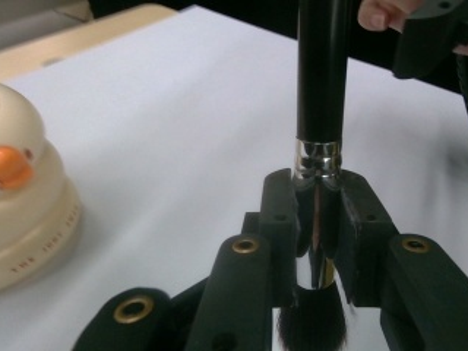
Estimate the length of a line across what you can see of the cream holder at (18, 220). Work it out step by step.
True size ~ 10.5 cm
Edges: (27, 100), (27, 277)
Apparent size = 277 - 100 = 177 px
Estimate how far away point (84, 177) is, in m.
0.261
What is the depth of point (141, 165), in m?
0.279
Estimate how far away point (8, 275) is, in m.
0.182
